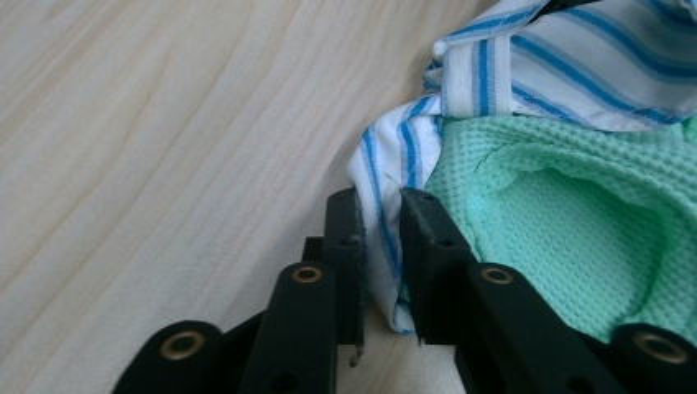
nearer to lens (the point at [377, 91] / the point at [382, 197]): the point at [382, 197]
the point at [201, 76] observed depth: 0.13 meters
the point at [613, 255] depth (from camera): 0.11 meters
